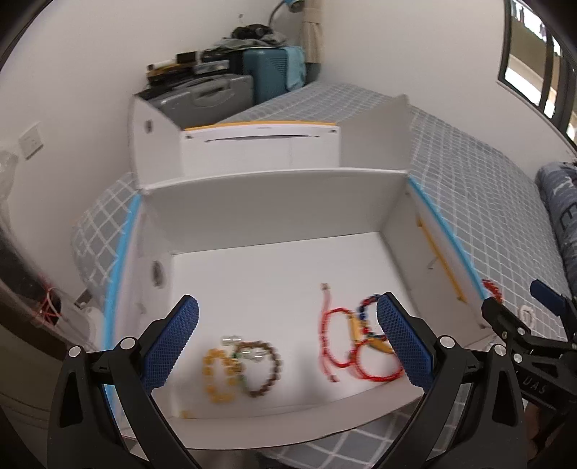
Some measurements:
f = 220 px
For this image, determine the depth of the spot at (x=458, y=235). In cm, please.
Answer: 37.6 centimetres.
If I drew a straight line from the spot at (x=196, y=74) to the spot at (x=160, y=179), how long would it be? In cm, please.
Answer: 68.3 centimetres.
Could you figure out which of the spot at (x=198, y=148) and the spot at (x=160, y=179) is farther away?
Answer: The spot at (x=198, y=148).
The spot at (x=196, y=74) vs the spot at (x=204, y=352), which is nearer the lens?
Answer: The spot at (x=204, y=352).
which of the spot at (x=151, y=206) and the spot at (x=171, y=68) does the camera see from farther away
Answer: The spot at (x=171, y=68).
